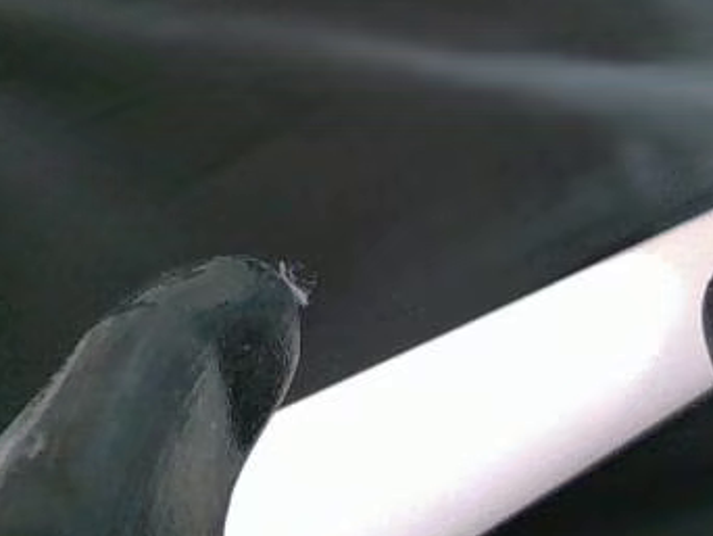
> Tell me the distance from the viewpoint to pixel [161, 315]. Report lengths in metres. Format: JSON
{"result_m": 0.08}
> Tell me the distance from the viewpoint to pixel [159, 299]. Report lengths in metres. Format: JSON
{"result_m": 0.08}
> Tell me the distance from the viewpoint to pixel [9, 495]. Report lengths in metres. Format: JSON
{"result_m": 0.06}
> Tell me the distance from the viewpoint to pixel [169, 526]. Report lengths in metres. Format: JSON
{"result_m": 0.07}
